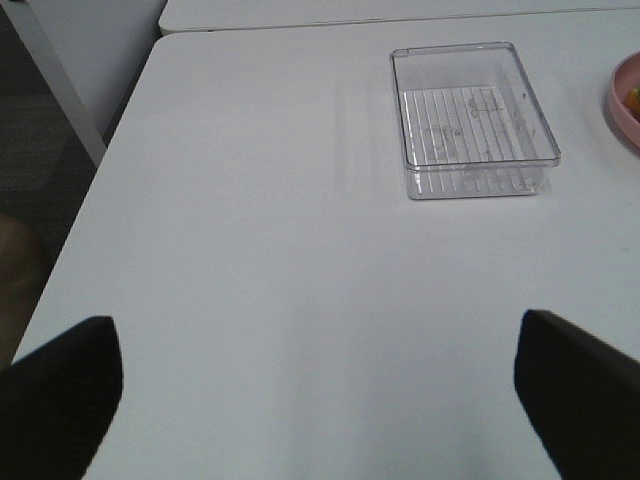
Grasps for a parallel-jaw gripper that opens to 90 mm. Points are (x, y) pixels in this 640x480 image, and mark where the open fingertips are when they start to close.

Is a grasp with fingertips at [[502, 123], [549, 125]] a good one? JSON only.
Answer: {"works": true}

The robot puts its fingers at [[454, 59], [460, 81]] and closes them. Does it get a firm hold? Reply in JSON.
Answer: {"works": true}

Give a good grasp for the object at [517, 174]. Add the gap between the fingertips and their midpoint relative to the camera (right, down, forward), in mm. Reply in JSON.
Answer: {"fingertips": [[499, 119], [547, 115]], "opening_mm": 48, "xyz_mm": [210, -103, 509]}

